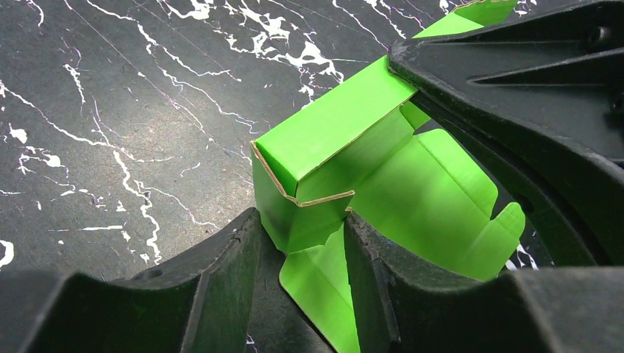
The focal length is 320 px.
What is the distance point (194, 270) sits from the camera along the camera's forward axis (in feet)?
0.258

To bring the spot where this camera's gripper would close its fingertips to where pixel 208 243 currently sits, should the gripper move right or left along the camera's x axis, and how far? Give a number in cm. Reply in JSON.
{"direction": "left", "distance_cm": 2.9}

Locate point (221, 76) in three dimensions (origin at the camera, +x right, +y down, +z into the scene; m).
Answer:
(-0.055, -0.067, 0.207)

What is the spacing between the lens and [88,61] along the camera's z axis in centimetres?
18.6

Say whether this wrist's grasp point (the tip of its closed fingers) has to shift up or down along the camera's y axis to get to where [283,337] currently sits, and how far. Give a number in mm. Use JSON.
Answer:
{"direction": "down", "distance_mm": 64}

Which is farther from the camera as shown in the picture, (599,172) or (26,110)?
(26,110)

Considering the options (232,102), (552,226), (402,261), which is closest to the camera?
(402,261)

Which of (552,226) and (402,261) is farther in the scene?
(552,226)

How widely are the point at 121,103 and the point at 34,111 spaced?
0.042m

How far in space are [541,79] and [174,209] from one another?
17.3 centimetres

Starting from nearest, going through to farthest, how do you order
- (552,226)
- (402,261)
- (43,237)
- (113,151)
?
(402,261) < (552,226) < (43,237) < (113,151)

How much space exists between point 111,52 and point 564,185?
0.769 feet

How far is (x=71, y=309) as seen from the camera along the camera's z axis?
0.034 m

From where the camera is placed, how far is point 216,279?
7.5cm

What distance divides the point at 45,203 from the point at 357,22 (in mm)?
245

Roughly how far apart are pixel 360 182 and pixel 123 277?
14.2 centimetres

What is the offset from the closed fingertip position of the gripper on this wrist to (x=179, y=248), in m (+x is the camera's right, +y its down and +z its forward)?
(-0.064, 0.018, 0.016)

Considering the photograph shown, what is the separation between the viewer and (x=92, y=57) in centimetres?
18.7

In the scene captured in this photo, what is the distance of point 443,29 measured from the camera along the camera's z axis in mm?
147

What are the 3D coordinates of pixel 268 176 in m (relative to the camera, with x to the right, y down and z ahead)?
(-0.014, -0.001, 0.117)

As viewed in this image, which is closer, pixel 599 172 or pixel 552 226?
pixel 599 172

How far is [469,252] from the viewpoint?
0.679ft

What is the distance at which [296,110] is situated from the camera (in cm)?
21.3

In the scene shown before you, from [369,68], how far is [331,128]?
0.124 feet

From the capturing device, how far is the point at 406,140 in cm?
22.2

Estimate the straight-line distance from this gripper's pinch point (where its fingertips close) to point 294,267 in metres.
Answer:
0.041

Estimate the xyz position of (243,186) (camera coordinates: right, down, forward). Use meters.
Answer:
(-0.037, 0.004, 0.186)
